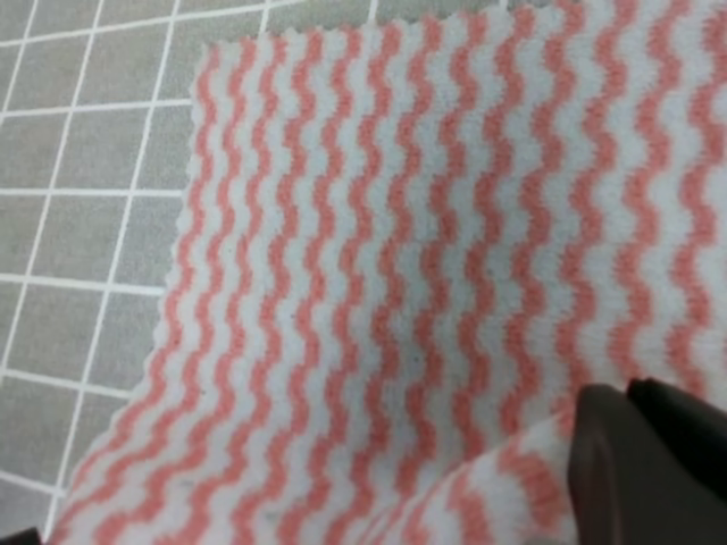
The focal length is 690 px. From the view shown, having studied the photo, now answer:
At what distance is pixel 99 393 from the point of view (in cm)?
26.4

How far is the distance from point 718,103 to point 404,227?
93 mm

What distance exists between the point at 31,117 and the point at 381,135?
0.612ft

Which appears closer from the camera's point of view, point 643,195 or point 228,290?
point 643,195

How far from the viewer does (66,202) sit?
29.9 centimetres

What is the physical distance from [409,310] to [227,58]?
0.133m

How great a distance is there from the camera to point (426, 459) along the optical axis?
200 millimetres

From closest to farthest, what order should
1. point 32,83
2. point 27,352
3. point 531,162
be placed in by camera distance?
point 531,162, point 27,352, point 32,83

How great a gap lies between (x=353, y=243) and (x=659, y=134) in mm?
95

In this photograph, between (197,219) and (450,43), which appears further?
(197,219)

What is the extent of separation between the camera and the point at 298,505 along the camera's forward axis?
209mm

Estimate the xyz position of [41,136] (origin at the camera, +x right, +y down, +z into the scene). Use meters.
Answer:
(-0.141, -0.071, 0.318)

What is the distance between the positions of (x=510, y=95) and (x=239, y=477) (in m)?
0.145

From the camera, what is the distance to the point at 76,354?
0.901 feet

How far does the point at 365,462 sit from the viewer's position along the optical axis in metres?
0.208

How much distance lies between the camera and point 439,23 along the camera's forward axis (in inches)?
9.14

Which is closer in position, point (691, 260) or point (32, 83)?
point (691, 260)

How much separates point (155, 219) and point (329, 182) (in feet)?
0.261

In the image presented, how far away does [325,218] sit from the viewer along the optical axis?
235mm

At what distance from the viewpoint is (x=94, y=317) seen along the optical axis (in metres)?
0.275

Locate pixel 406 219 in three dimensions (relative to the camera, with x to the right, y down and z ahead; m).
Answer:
(0.018, -0.023, 0.221)

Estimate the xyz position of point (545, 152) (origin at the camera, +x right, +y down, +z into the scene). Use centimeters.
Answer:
(5.7, -4.1, 20.5)

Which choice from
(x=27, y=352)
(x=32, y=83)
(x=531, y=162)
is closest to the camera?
(x=531, y=162)
